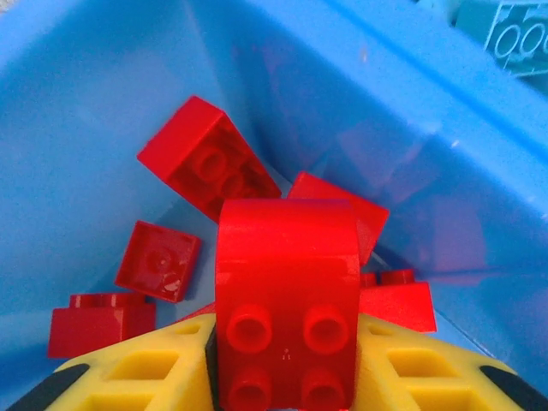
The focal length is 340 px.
**Question:** Could you work out how far sideways the hand must move to line up with the red lego seen at (199, 154) in mm? A rough figure will do. Write numbers in words.
**Answer:** left: thirty millimetres

**Question:** Could you work out how far sideways the hand must move to line up with the bin seen at (366, 94) in mm? A rough figure will do. Write numbers in words.
**Answer:** right: seventeen millimetres

**Question:** In its own camera frame, must the tool tip rise or drop to point straight at the red lego seen at (199, 154)?
**Answer:** up

**Question:** Along the tool's pointing axis, how far past the tip is the red lego seen at (199, 154) in mm? A rough figure will do. Write numbers in words.
**Answer:** forty-five millimetres

